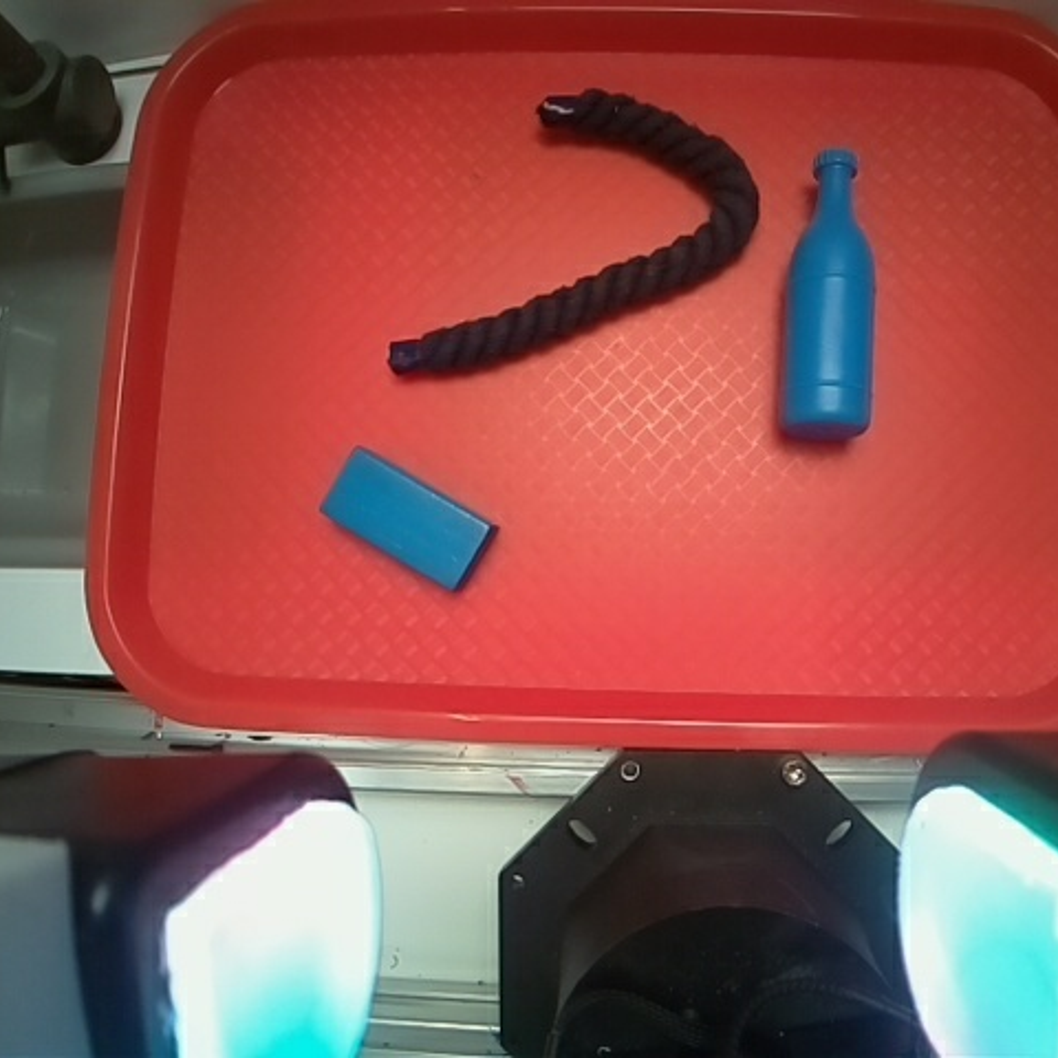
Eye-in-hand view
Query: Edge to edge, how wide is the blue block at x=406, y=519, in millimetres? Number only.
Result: 31
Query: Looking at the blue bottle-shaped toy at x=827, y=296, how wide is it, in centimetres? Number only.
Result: 3
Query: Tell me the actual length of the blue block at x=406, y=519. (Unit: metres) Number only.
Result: 0.06
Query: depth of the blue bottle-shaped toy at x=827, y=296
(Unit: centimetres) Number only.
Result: 27
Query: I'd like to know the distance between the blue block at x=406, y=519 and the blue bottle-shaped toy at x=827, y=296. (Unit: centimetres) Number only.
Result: 18
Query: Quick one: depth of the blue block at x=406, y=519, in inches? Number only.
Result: 11
